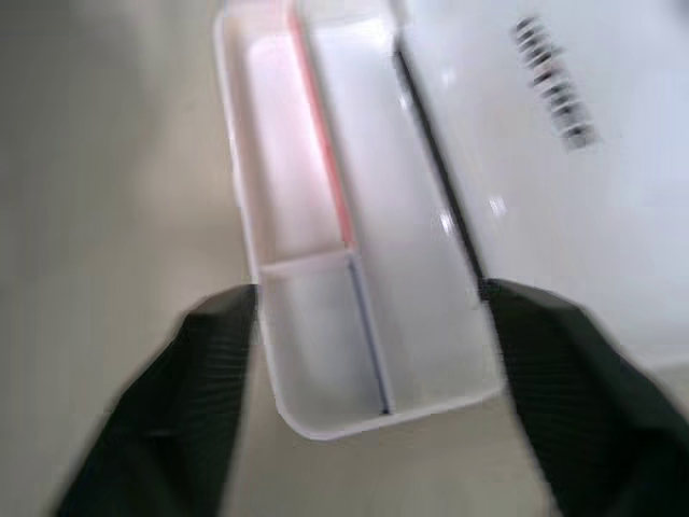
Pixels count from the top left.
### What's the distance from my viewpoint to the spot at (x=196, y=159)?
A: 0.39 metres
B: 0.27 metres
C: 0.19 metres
C

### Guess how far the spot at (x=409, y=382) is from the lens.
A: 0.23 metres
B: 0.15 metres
B

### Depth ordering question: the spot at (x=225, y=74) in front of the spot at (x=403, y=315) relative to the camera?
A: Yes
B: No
B

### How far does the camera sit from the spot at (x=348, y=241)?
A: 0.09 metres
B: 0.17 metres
B

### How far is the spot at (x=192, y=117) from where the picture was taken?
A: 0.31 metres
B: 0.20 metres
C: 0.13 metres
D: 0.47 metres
B

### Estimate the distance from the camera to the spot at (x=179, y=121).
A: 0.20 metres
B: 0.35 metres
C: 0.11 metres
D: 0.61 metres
A

